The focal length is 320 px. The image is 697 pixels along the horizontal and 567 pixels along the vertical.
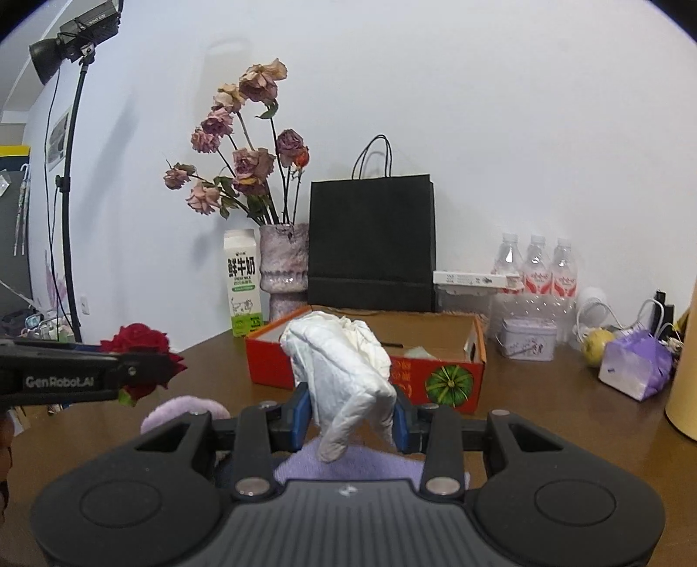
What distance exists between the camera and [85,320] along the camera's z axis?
4.212 feet

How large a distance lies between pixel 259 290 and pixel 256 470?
0.72m

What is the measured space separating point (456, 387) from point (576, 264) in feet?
1.40

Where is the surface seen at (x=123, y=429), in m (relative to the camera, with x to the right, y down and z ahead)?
(-0.287, 0.145, 0.318)

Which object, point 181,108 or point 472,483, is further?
point 181,108

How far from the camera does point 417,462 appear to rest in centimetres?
25.7

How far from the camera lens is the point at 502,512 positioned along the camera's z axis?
0.148 ft

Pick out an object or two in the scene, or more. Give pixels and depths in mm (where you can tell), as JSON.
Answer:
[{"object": "purple cloth", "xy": [349, 462]}, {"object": "crumpled white cloth", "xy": [344, 367], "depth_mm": 117}, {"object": "purple bag", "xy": [636, 367]}]

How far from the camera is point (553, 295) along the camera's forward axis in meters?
0.56

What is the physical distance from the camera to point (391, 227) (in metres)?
0.59

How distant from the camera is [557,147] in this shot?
52.4 centimetres

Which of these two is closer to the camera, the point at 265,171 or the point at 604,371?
the point at 604,371

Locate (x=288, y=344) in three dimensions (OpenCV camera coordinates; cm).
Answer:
(-2.9, 1.4, 14.9)

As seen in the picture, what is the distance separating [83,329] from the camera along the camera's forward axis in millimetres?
1312

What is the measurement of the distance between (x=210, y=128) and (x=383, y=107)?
0.39 meters

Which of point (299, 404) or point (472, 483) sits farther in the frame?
point (472, 483)

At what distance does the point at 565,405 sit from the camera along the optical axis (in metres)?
0.36

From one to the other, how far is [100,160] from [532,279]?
5.483 feet
